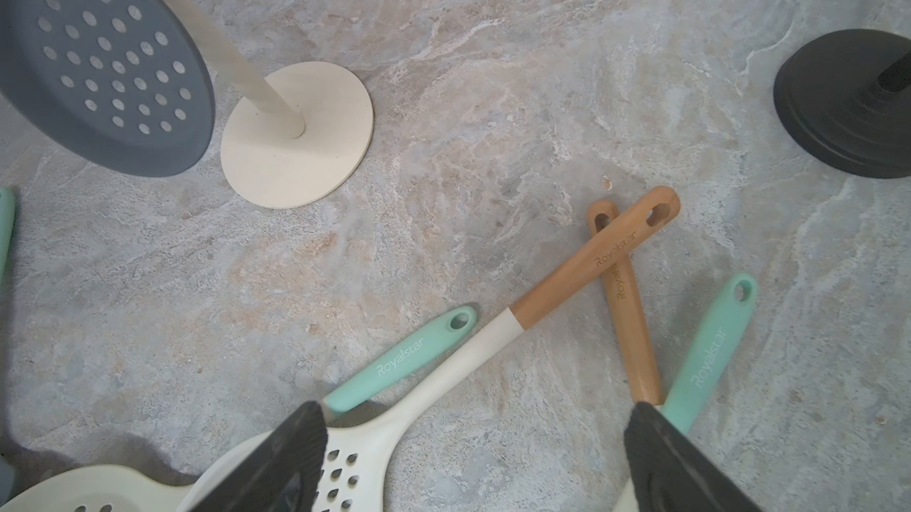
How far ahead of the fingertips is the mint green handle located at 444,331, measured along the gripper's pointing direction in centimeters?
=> 12.4 centimetres.
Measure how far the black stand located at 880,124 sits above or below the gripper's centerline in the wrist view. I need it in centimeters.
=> 3.0 centimetres up.
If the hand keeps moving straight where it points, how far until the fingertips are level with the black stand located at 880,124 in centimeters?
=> 18.9 centimetres.
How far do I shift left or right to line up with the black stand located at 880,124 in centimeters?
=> 28.4 centimetres right.
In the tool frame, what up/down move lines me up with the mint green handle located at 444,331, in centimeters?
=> 8.9 centimetres down.
